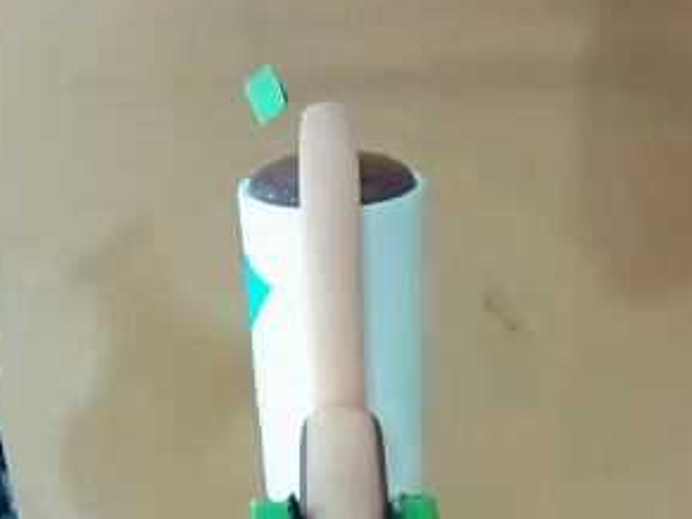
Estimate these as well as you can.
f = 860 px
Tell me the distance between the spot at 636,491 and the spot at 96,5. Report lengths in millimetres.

420 mm

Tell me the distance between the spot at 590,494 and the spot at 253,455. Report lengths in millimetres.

221 mm

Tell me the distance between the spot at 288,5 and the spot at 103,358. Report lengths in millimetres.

306 mm

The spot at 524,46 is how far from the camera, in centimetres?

31.7 cm

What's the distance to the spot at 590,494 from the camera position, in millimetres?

331 mm

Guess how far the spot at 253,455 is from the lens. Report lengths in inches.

19.2 in

